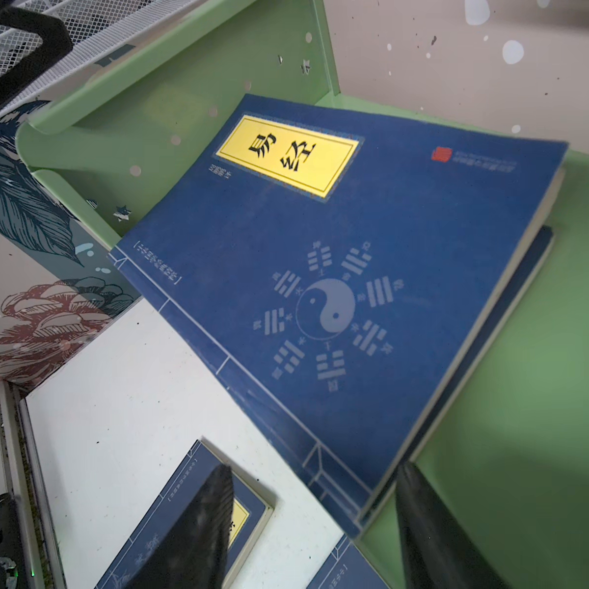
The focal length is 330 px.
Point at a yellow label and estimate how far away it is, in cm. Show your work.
Pixel: (298, 156)
Edges: (275, 179), (296, 127)
Size in the image = √((296 − 275)² + (179 − 127)²) = 56 px
True size ≈ 3.1 cm
Depth = focal length × true size / size in the image = 330 × 3.1 / 56 = 18.3 cm
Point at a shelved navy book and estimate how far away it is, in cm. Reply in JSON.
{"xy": [327, 254], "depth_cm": 13.7}
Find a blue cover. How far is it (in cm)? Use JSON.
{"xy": [353, 567], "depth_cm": 31.2}
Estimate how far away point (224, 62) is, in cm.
20.2
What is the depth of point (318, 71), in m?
0.249
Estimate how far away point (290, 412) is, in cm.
11.4
